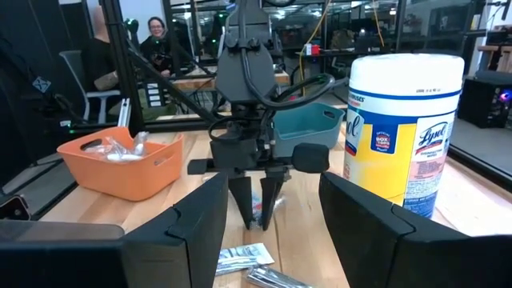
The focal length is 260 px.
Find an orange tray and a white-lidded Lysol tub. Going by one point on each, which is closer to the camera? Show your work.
Orange tray: at (130, 180), depth ≈ 40.2 cm
White-lidded Lysol tub: at (406, 85), depth ≈ 23.2 cm
Depths: 23.2 < 40.2
Closer: white-lidded Lysol tub
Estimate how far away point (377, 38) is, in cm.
370.4
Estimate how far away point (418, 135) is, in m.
0.245
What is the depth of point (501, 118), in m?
2.775
